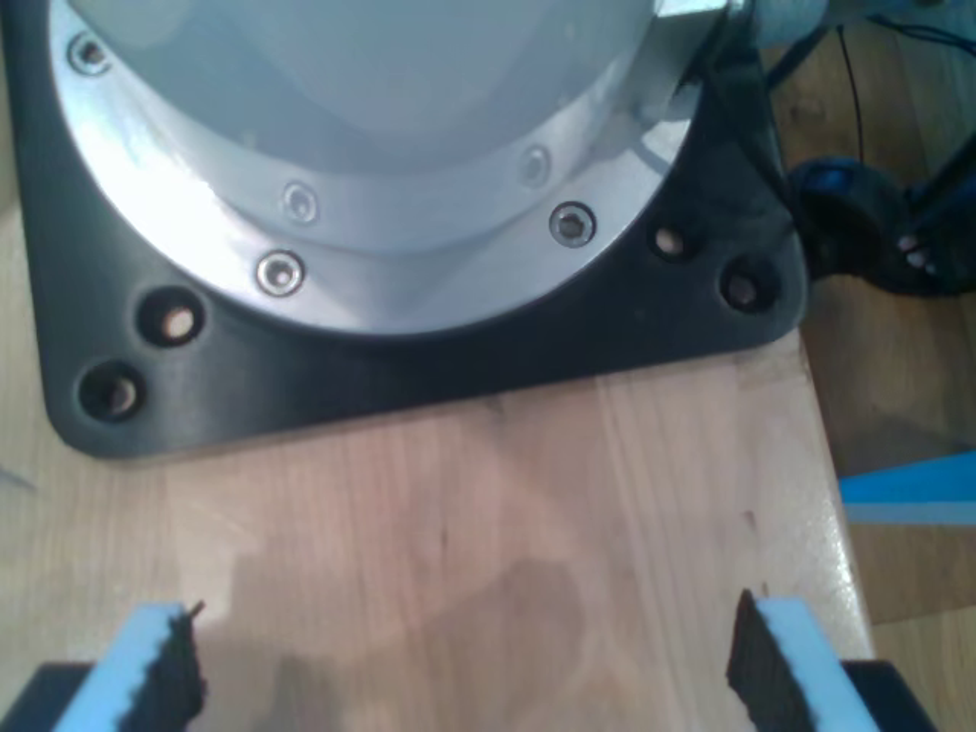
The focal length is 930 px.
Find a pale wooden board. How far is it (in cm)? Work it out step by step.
Pixel: (488, 502)
Edges: (16, 471), (831, 471)
Size in pixels = 831 − 16 = 815 px
Physical size ≈ 15.8 cm
Distance = focal length × physical size / size in pixels = 930 × 15.8 / 815 = 18.0 cm
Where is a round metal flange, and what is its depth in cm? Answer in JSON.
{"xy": [382, 214], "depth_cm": 15.4}
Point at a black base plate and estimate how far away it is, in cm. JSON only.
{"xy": [458, 345], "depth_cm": 18.2}
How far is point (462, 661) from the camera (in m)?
0.18
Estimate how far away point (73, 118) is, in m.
0.17
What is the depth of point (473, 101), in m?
0.12
